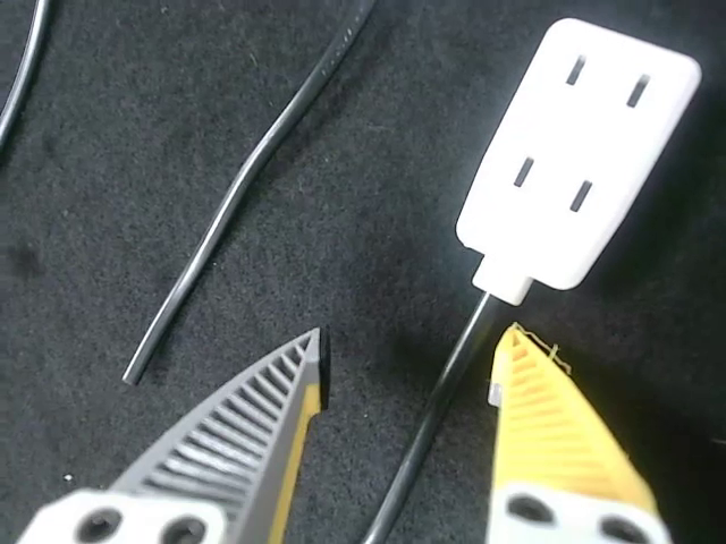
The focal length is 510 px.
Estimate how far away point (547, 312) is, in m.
0.121
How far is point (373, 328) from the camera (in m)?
0.135
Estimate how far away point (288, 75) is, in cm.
14.4
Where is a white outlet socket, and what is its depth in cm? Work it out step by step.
Location: (579, 149)
Edge pixels: (521, 260), (632, 37)
Apparent size = sqrt((632 - 521)**2 + (260 - 37)**2) = 249 px
Real size ~ 4.8 cm
Distance from the camera = focal length * real size / apparent size = 510 * 4.8 / 249 = 9.8 cm
